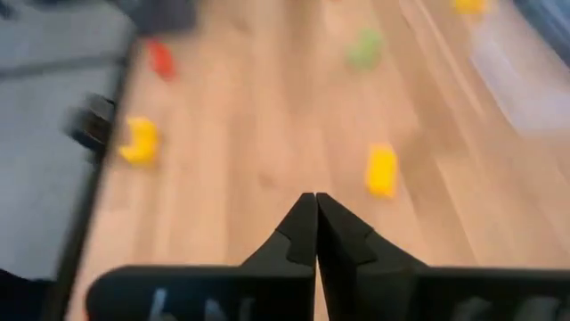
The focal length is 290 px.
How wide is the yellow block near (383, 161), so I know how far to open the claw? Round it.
To fit around the yellow block near (383, 161), the fingers should spread 4 centimeters.
